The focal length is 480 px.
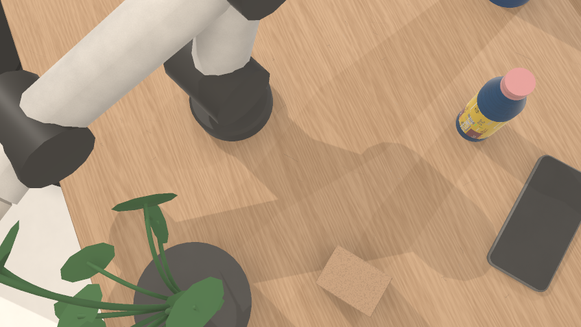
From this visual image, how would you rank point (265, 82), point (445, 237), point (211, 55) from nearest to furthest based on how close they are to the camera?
1. point (211, 55)
2. point (265, 82)
3. point (445, 237)

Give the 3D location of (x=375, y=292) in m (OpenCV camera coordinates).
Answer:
(0.093, 0.141, 0.518)

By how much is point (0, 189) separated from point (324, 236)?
35.7 centimetres

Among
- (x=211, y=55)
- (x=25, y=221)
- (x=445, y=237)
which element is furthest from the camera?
(x=25, y=221)

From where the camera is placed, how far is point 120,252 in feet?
2.016

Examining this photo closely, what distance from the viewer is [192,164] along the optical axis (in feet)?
2.076

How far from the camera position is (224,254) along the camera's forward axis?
19.50 inches

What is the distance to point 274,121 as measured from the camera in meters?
0.638

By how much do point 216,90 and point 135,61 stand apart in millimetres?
99

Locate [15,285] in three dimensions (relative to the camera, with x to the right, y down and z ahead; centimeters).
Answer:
(-14.9, 6.6, 25.8)

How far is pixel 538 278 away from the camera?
567 mm

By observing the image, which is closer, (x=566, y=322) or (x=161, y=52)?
(x=161, y=52)

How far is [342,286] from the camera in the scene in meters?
0.522

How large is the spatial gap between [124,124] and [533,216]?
540 millimetres

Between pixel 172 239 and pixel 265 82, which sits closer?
pixel 265 82

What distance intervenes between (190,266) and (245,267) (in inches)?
4.64

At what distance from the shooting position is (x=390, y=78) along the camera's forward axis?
0.640m

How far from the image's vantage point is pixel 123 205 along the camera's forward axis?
38.4cm

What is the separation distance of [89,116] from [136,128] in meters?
0.191

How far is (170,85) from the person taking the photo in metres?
0.659

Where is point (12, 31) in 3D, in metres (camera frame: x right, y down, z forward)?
(-0.403, -0.192, 0.692)

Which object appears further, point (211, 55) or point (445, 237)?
point (445, 237)

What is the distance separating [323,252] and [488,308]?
20.8 cm
